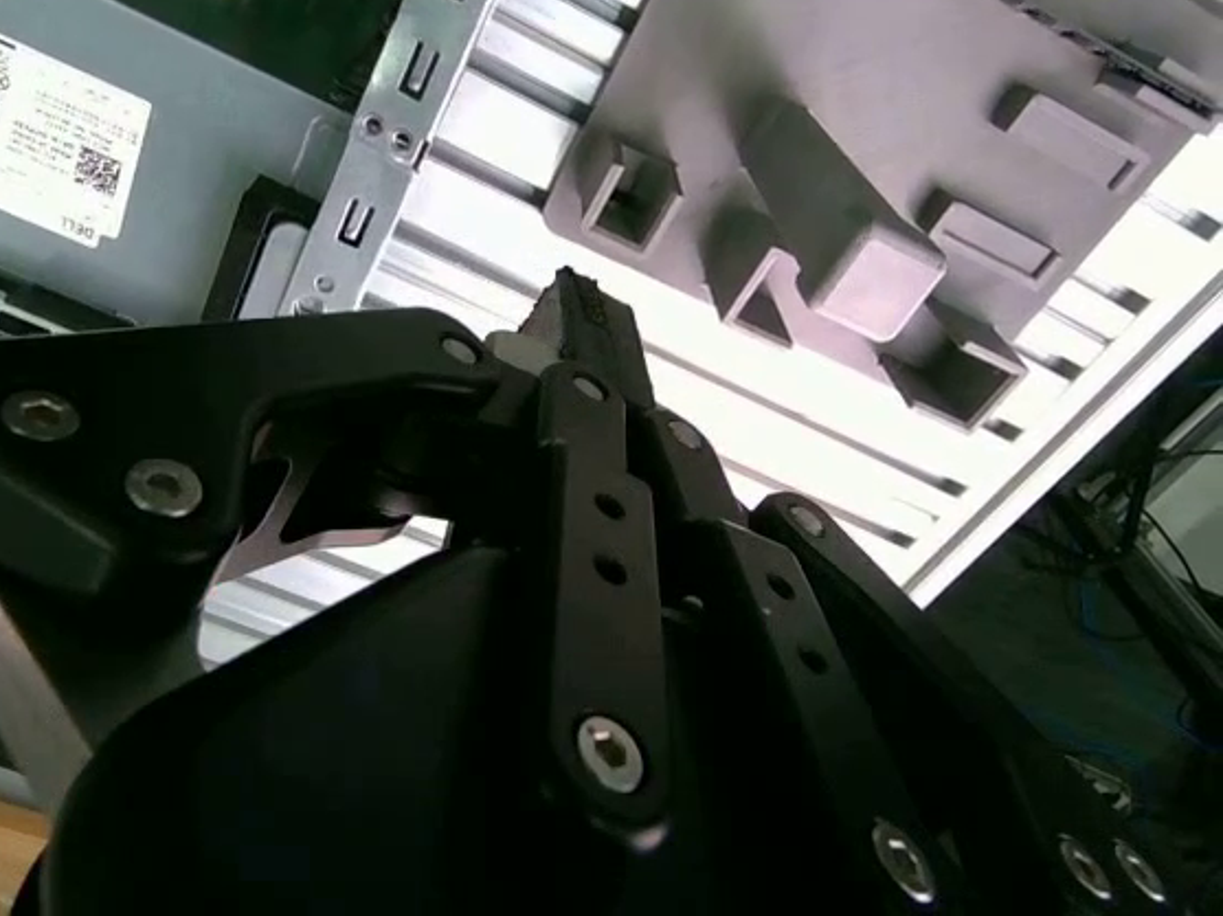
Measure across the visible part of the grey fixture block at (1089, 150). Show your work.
Real size ≈ 6.3 cm
Endpoints: (1002, 101), (1138, 178)
Size in the image = √((1138 - 1002)² + (178 - 101)²) = 156 px
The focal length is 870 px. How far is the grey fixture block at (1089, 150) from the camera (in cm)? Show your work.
Distance = focal length · real size / size in the image = 870 · 6.3 / 156 = 35.1 cm
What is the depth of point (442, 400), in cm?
10.9
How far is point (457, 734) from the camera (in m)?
0.068
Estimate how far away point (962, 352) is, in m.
0.385
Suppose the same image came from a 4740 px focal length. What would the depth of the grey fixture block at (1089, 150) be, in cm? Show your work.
Distance = focal length · real size / size in the image = 4740 · 6.3 / 156 = 191.4 cm
